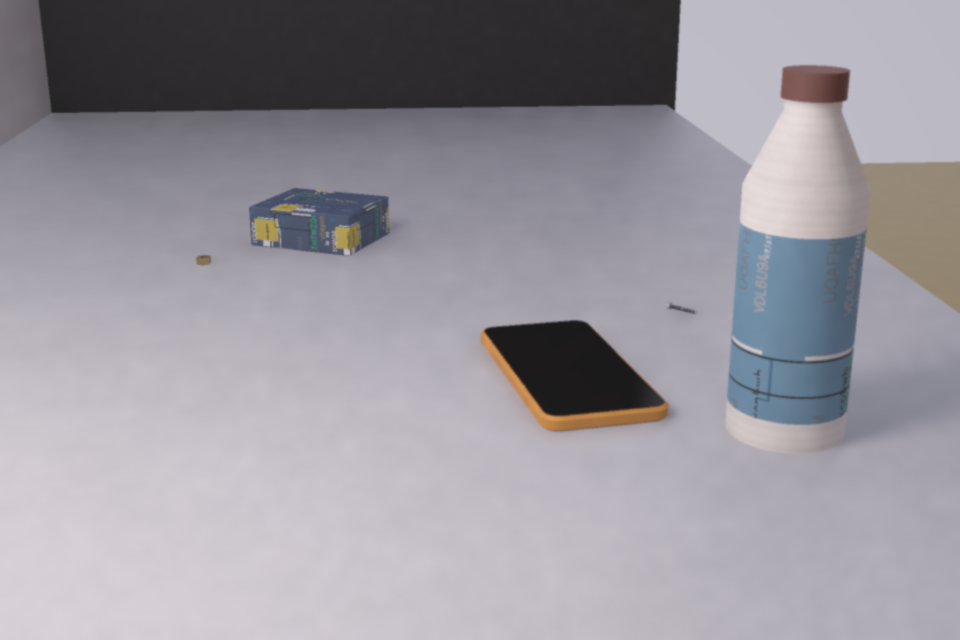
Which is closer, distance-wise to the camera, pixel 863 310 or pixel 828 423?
pixel 828 423

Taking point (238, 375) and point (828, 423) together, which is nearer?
point (828, 423)

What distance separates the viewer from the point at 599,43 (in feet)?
5.07

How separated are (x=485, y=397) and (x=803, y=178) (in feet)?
0.68

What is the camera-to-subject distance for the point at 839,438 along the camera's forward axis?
1.946ft

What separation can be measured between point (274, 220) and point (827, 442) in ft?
1.59

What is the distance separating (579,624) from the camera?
44.7cm

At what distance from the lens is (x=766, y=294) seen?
56.6cm

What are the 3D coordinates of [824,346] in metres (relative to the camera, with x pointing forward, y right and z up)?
(0.568, 0.161, -0.012)

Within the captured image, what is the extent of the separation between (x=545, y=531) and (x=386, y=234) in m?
0.49

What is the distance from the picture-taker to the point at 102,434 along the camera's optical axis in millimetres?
606

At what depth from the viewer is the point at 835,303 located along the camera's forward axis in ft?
1.84

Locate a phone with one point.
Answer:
(572, 376)

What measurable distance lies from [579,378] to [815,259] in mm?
154

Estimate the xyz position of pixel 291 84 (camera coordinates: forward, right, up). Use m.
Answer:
(1.533, -0.238, 0.297)

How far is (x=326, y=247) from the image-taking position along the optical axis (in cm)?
91.3

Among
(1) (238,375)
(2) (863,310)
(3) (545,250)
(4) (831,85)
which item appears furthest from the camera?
(3) (545,250)

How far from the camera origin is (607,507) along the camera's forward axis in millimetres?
533
